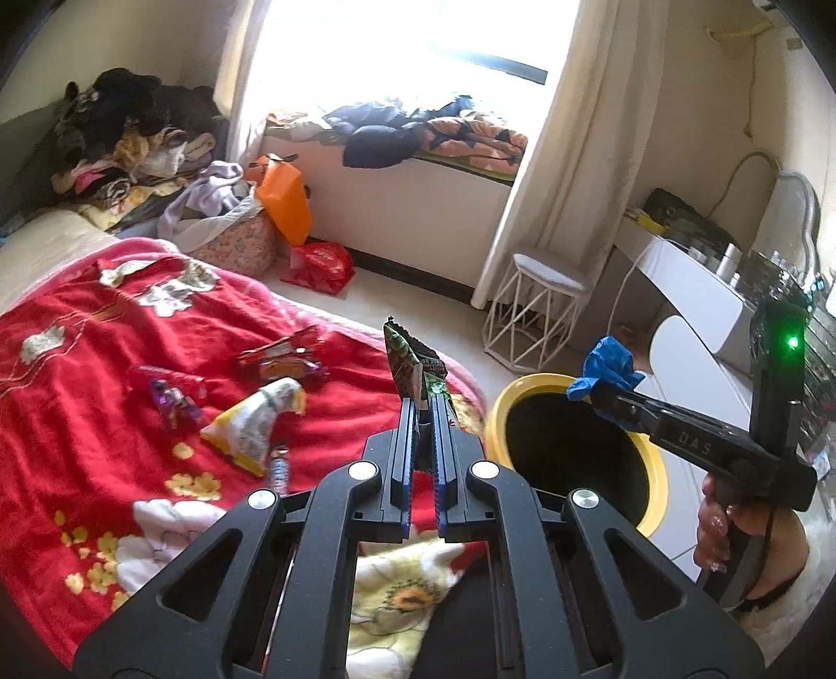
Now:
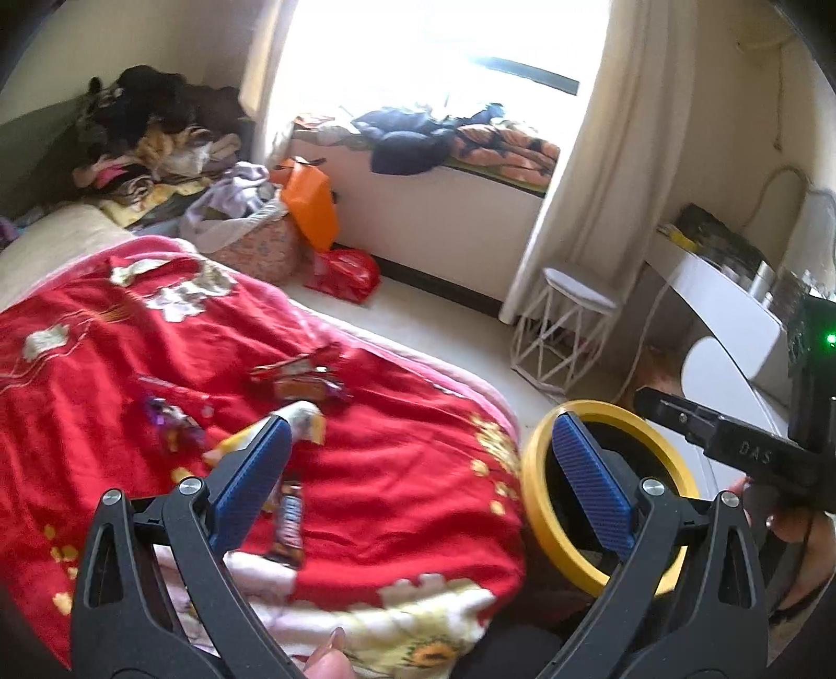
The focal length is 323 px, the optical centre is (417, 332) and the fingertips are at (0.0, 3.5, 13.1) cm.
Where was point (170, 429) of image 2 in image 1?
[170, 408]
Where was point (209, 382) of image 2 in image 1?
[201, 367]
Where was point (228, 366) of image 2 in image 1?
[217, 352]
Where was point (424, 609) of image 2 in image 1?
[400, 555]
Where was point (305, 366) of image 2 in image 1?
[286, 348]
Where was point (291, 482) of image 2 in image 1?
[278, 447]
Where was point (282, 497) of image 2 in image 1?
[271, 461]
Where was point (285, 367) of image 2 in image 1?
[268, 350]
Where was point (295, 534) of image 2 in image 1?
[284, 491]
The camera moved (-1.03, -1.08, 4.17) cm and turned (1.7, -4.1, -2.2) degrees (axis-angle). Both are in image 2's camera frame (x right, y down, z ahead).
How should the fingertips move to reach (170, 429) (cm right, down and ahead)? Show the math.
Match in image 1: (170, 408)
Lens distortion: significant, but it mostly cancels in the depth
With the camera's turn undone = (170, 408) rotated by (-1.7, 4.1, 2.2) degrees = (201, 405)
Disparity in x = 201 - 170 = 31 px
Pixels from centre = 201 - 417 = -216 px
Depth = (focal length * move right - pixels from centre * move ahead) / disparity = (323 * (-1.03) - (-216) * 4.17) / 31 = (-332.69 - (-900.72)) / 31 = 568.03 / 31 = 18.3 cm
Right of the camera ≈ -18.8 cm
Down from the camera ≈ 7.3 cm
Offset = (right, down, depth) - fingertips = (-18.8, 7.3, 18.3) - (0.0, 3.5, 13.1) = (-18.8, 3.8, 5.2) cm
If I closed now, would that point be between the fingertips? no
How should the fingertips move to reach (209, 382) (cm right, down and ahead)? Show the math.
Match in image 1: (201, 367)
Lens distortion: too large to triangulate
Depth by eye ≈ 27.0 cm
Right of the camera ≈ -20.7 cm
Down from the camera ≈ 5.0 cm
Offset = (right, down, depth) - fingertips = (-20.7, 5.0, 27.0) - (0.0, 3.5, 13.1) = (-20.7, 1.5, 13.9) cm
If I closed now, would that point be between the fingertips? no
